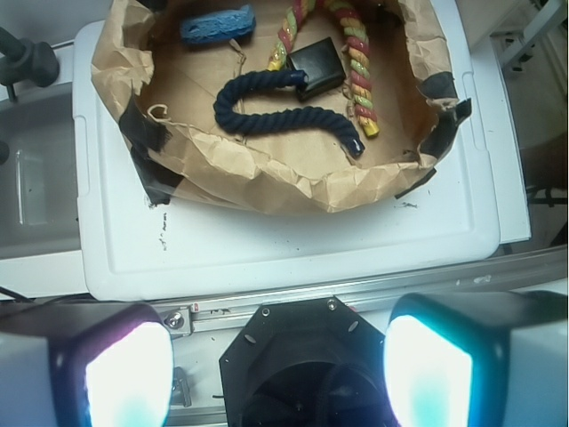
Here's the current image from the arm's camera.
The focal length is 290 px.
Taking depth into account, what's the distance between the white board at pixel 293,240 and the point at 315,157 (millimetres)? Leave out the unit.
82
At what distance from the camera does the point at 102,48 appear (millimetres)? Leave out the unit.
190
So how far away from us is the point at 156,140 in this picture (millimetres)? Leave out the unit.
170
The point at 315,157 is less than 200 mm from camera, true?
No.
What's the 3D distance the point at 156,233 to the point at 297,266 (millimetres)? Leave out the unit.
140
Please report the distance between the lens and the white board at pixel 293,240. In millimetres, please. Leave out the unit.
278
